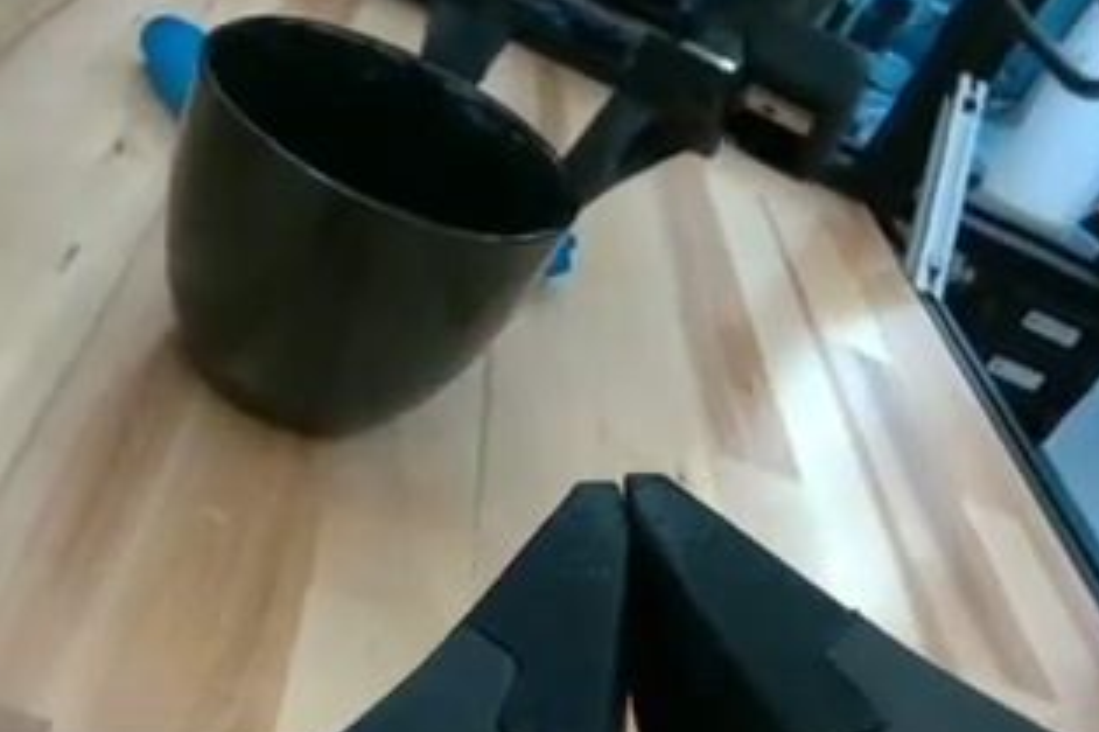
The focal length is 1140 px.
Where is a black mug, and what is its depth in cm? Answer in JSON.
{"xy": [365, 155], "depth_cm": 36.3}
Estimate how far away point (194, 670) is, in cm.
25.2
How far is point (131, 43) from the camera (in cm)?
48.4
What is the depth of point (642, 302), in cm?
50.4
